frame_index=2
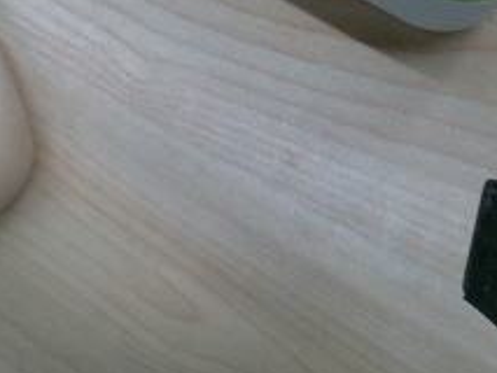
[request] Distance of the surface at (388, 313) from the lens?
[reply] It's 15.8 cm away.
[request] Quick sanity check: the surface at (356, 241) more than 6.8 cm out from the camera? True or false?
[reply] true
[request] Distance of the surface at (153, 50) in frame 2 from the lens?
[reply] Roughly 17.1 cm from the viewpoint.
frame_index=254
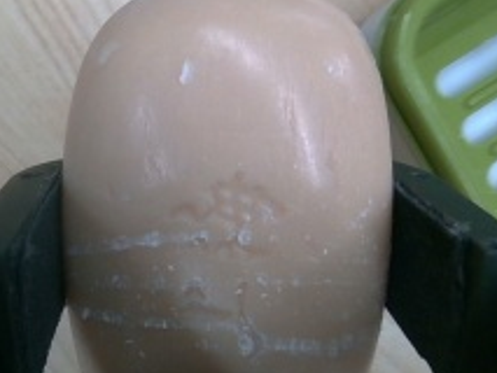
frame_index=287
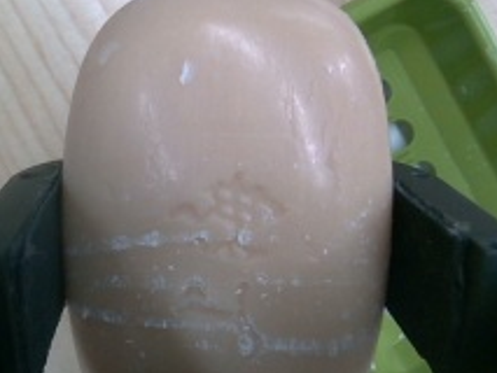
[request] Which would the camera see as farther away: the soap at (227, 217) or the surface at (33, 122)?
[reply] The surface at (33, 122) is more distant.
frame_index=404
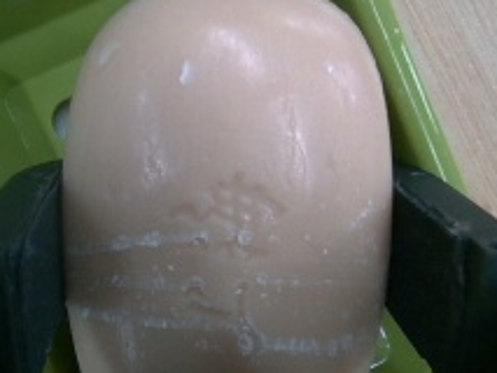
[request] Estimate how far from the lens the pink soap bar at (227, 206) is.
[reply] Approximately 7.6 cm.
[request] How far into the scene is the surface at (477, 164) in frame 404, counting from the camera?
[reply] Roughly 13.8 cm.
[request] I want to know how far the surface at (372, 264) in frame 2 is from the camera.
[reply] Its depth is about 16.1 cm.
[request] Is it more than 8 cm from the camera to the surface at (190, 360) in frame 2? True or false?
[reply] true
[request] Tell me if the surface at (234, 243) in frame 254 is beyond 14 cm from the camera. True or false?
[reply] false
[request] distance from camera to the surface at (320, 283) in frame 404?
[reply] 8.2 cm, roughly.
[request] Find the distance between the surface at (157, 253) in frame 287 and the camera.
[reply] Around 7.8 cm.
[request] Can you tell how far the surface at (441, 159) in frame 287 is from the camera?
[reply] That's 19.7 cm.
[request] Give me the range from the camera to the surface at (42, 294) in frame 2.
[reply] I'd say 15.5 cm.
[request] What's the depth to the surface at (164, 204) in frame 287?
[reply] 7.6 cm or so.
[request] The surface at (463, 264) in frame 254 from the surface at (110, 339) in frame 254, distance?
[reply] Looks like 5.6 cm.
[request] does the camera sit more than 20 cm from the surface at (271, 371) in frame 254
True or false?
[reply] false
